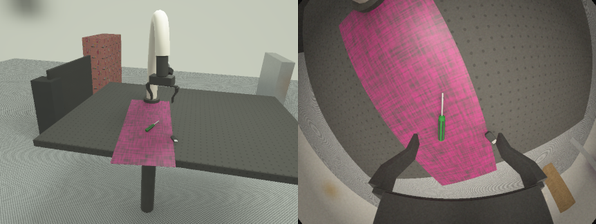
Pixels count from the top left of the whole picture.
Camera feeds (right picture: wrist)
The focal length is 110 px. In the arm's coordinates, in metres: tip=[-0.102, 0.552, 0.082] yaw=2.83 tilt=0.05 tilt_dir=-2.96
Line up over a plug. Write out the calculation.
Plug: pixel (491, 137)
Going straight down, the gripper lands at: (452, 102)
Gap right in the image: about 0.093 m
Gap up in the image: about -0.086 m
Image right, in the arm's axes = (cos(yaw), sin(yaw)) = (cos(2.83), sin(2.83)) = (-0.952, 0.307)
Image up, in the arm's axes = (-sin(yaw), cos(yaw)) = (-0.307, -0.952)
Move = gap right * image right + gap up * image up = 0.093 * (-0.952, 0.307) + (-0.086) * (-0.307, -0.952) = (-0.062, 0.110) m
Target = tip + move = (-0.102, 0.552) + (-0.062, 0.110) = (-0.164, 0.662) m
Length of the move = sqrt((-0.062)^2 + 0.110^2) = 0.126 m
Already lined up (within 0.02 m)? 0.126 >= 0.02, so no
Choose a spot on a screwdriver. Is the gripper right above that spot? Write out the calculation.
Screwdriver: pixel (441, 123)
Going straight down, the gripper lands at: (452, 102)
Gap right in the image: about -0.022 m
Gap up in the image: about -0.039 m
Image right, in the arm's axes = (cos(yaw), sin(yaw)) = (cos(2.83), sin(2.83)) = (-0.952, 0.307)
Image up, in the arm's axes = (-sin(yaw), cos(yaw)) = (-0.307, -0.952)
Move = gap right * image right + gap up * image up = -0.022 * (-0.952, 0.307) + (-0.039) * (-0.307, -0.952) = (0.033, 0.030) m
Target = tip + move = (-0.102, 0.552) + (0.033, 0.030) = (-0.069, 0.582) m
Length of the move = sqrt(0.033^2 + 0.030^2) = 0.045 m
Lined up (within 0.02 m)? 0.045 >= 0.02, so no
